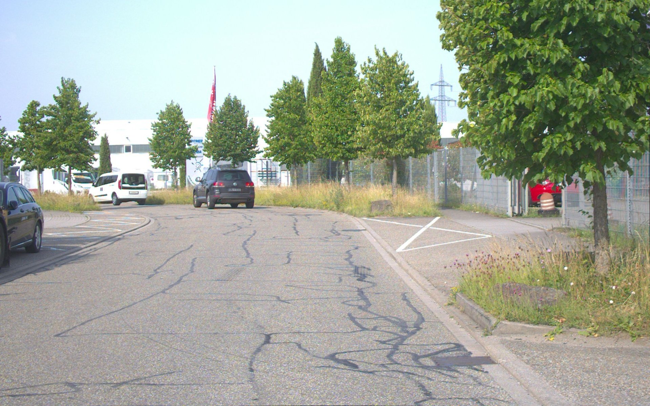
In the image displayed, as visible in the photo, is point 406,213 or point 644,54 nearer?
point 644,54

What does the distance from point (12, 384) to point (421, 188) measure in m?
32.2

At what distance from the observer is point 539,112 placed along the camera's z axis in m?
10.8

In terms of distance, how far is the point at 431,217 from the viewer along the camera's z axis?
33964mm

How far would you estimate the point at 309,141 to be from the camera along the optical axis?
2062 inches

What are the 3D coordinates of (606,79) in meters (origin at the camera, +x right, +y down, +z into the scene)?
(2.76, -1.16, 11.31)

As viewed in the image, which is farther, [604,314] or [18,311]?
[18,311]

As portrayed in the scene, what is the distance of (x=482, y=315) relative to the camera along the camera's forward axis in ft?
39.2

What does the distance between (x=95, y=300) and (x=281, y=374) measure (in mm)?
6234

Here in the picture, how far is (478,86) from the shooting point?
11892 mm

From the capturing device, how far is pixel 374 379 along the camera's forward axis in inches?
352

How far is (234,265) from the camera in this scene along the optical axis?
1984 cm

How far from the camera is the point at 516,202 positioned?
32810 mm

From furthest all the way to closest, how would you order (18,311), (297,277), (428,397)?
(297,277) > (18,311) > (428,397)

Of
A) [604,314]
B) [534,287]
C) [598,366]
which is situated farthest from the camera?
[534,287]

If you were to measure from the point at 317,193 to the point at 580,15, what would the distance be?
38368 mm

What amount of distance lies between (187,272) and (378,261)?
3.95m

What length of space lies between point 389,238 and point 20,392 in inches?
710

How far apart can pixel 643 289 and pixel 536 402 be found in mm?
3902

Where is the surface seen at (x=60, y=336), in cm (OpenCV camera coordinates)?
(-262, 136, 1157)

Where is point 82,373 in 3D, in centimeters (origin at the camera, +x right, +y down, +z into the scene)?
(-194, 139, 936)

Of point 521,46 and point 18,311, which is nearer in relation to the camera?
point 521,46

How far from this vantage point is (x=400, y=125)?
37098 millimetres
